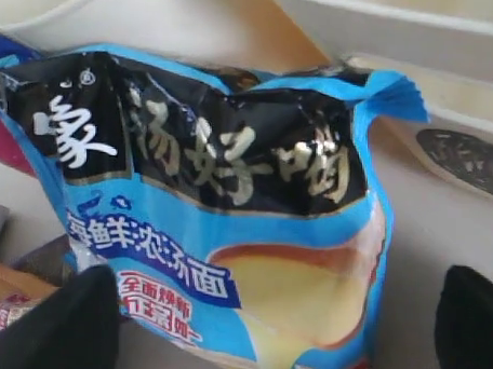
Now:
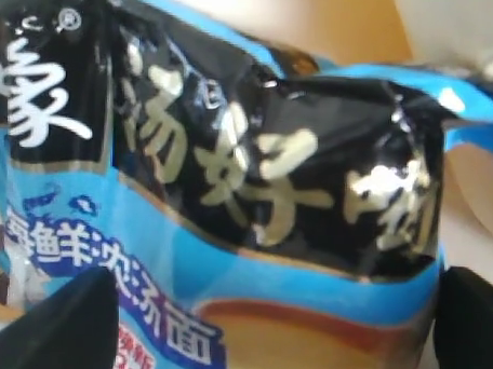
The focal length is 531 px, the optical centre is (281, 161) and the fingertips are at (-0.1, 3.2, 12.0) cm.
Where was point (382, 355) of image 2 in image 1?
[334, 268]
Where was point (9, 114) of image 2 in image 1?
[58, 147]
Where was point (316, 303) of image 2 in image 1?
[281, 238]
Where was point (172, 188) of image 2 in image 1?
[177, 178]
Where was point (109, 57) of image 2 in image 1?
[118, 97]
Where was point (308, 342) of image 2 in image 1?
[284, 267]
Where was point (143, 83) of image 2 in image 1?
[144, 112]
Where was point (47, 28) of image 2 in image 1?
[73, 86]
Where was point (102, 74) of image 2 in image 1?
[115, 110]
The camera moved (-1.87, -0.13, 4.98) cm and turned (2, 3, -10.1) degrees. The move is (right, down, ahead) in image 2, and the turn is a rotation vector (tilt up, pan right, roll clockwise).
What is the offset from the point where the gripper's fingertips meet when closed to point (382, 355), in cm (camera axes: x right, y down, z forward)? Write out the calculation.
Same point in image 1: (334, 268)
Lens distortion: small
With the camera's turn undone = (334, 268) rotated by (-2, -3, 10.1) degrees = (285, 292)
Parallax in x = 285 - 382 = -97 px
Pixels from centre = 285 - 281 = 4 px
Depth = (focal length · move right - pixels from centre · move ahead) / parallax = (531 · (-1.87) - 4 · 4.98) / (-97) = (-992.97 - 19.92) / (-97) = -1012.89 / (-97) = 10.4 cm
Right of the camera = (x - centre x) · depth / focal length = (382 - 281) · 10.4 / 531 = 2.0 cm
Down from the camera = (y - centre y) · depth / focal length = (355 - 161) · 10.4 / 531 = 3.8 cm
From the fingertips = (right, down, depth) - fingertips = (2.0, 3.8, 10.4) - (-0.1, 3.2, 12.0) = (2.1, 0.6, -1.6) cm
Would closing now pinch that exact spot? yes
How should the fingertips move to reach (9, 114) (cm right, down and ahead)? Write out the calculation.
Same point in image 1: (58, 147)
Lens distortion: small
With the camera's turn undone = (58, 147) rotated by (-2, -3, 10.1) degrees = (30, 123)
Parallax in x = 30 - 9 = 21 px
Pixels from centre = 30 - 281 = -251 px
Depth = (focal length · move right - pixels from centre · move ahead) / parallax = (531 · (-1.87) - (-251) · 4.98) / 21 = (-992.97 - (-1249.98)) / 21 = 257.01 / 21 = 12.2 cm
Right of the camera = (x - centre x) · depth / focal length = (9 - 281) · 12.2 / 531 = -6.2 cm
Down from the camera = (y - centre y) · depth / focal length = (114 - 161) · 12.2 / 531 = -1.1 cm
From the fingertips = (right, down, depth) - fingertips = (-6.2, -1.1, 12.2) - (-0.1, 3.2, 12.0) = (-6.1, -4.3, 0.2) cm
Would closing now pinch that exact spot? no
